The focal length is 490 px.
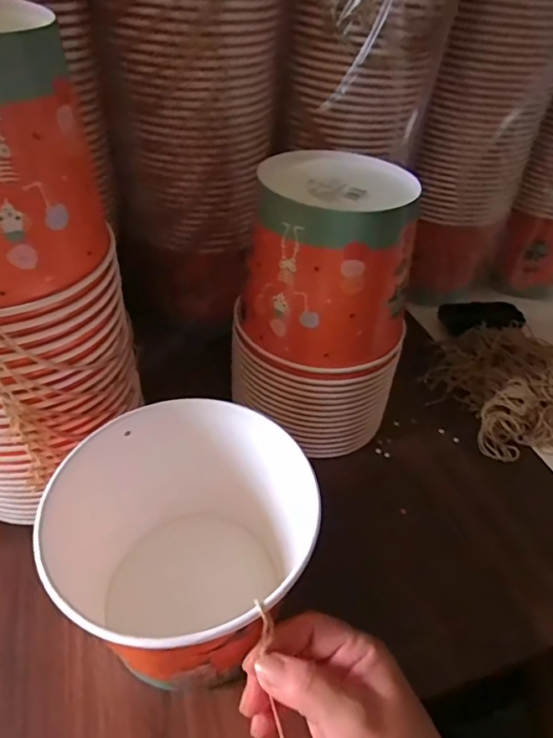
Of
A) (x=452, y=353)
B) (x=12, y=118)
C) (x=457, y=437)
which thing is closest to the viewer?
(x=12, y=118)

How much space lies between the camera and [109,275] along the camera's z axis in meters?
0.357

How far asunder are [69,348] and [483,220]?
0.531 m

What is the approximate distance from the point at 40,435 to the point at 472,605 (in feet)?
1.238

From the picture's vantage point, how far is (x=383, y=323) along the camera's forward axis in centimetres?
41.3

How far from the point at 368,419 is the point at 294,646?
0.846 ft

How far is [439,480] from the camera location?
0.499 m

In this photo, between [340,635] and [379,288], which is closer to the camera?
[340,635]

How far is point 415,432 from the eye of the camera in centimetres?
53.7

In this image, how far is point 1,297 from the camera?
0.283 m

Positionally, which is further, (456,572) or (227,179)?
(227,179)

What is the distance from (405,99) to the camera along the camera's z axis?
482mm

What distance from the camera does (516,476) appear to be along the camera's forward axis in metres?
0.499

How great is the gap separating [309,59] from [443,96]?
0.525ft

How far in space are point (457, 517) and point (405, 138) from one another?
0.386 m

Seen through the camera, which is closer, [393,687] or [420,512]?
[393,687]

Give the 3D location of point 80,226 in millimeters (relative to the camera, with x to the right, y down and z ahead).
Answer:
(-123, -89, 306)

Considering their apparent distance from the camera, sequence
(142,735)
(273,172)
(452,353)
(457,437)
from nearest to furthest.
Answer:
(142,735)
(273,172)
(457,437)
(452,353)

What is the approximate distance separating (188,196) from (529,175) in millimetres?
450

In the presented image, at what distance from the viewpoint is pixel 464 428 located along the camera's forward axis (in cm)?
53.6

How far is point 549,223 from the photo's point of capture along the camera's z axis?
0.674 m

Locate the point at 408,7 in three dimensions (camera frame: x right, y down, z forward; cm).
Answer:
(11.6, -31.9, 43.1)

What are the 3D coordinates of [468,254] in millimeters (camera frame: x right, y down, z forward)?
(267, -159, 678)
